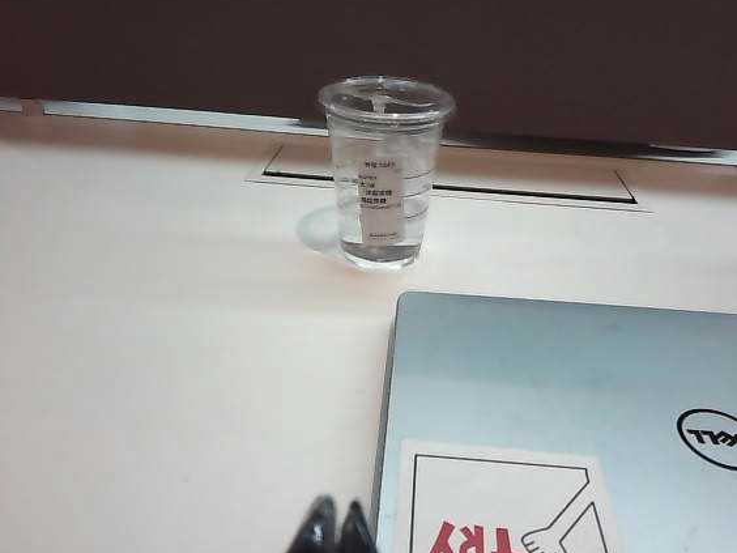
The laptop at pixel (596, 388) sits 311 mm from the camera.
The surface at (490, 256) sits 475 mm from the camera.
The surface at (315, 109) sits 695 mm from the camera.
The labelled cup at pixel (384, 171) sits 406 mm from the camera.
